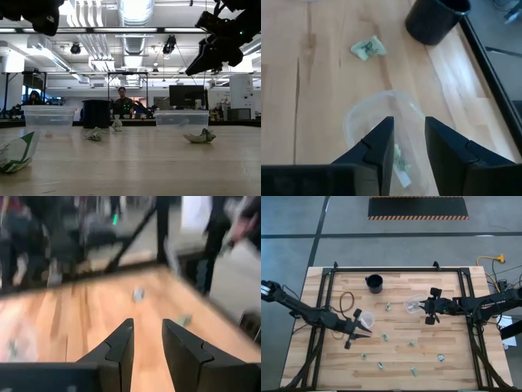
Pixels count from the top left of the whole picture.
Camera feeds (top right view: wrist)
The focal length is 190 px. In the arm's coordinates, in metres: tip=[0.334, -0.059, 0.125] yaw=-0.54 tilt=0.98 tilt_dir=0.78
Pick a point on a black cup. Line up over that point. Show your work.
Black cup: pixel (436, 14)
Where the gripper would land: (362, 173)
Offset right in the image: about 0.090 m
Offset up in the image: about 0.248 m
Image right, in the arm's axes = (cos(yaw), sin(yaw)) = (cos(-0.54), sin(-0.54)) = (0.858, -0.514)
Image up, in the arm's axes = (-sin(yaw), cos(yaw)) = (0.514, 0.858)
Move = offset right * image right + offset up * image up = 0.090 * (0.858, -0.514) + 0.248 * (0.514, 0.858) = (0.205, 0.167) m
Target = tip + move = (0.334, -0.059) + (0.205, 0.167) = (0.539, 0.108) m
Distance to move = sqrt(0.205^2 + 0.167^2) = 0.264 m
Lined up before the move (within 0.02 m)? 0.264 >= 0.02, so no
